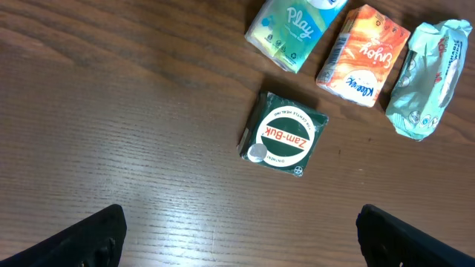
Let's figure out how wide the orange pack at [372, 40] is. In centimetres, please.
5.3 cm wide.
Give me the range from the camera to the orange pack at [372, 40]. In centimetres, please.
The camera is 20.2 cm from the orange pack at [372, 40].
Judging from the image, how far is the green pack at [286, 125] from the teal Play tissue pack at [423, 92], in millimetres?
approx 141 mm
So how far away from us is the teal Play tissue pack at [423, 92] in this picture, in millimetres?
The teal Play tissue pack at [423, 92] sits about 227 mm away.
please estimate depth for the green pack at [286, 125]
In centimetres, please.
20.6 cm from the camera.
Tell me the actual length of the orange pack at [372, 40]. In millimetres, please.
About 74 mm, I think.
